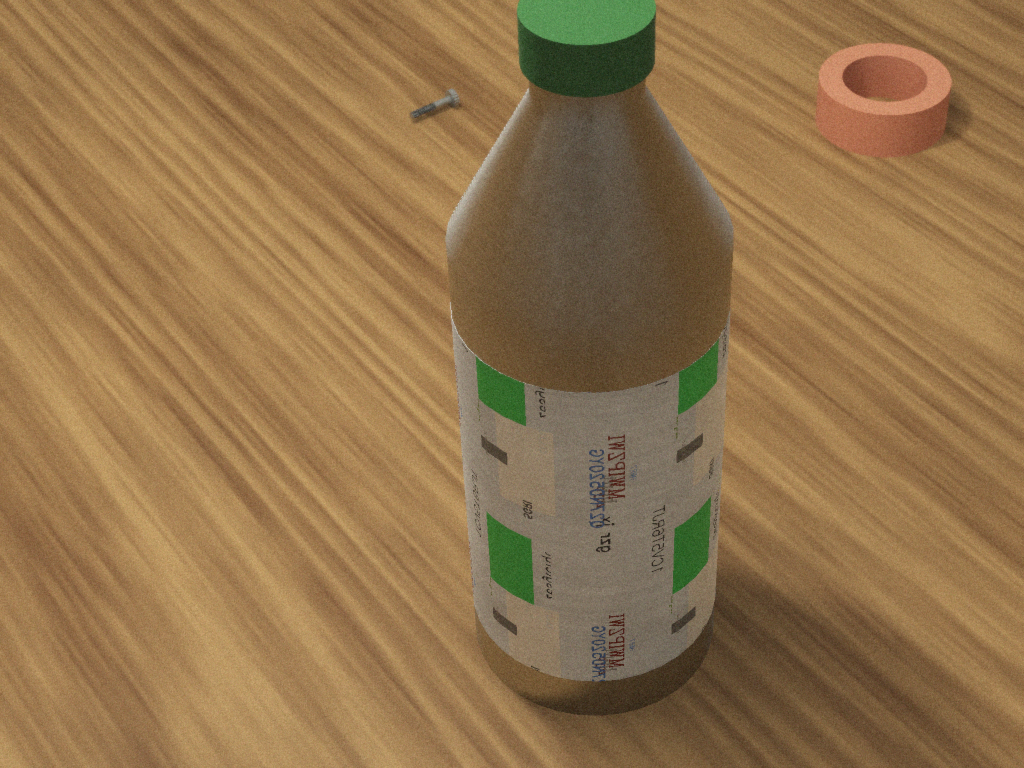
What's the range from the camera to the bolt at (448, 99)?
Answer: 730 mm
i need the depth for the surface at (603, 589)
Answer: 475 mm
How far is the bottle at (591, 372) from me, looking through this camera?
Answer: 425 mm
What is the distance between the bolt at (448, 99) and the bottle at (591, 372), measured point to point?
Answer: 327 mm
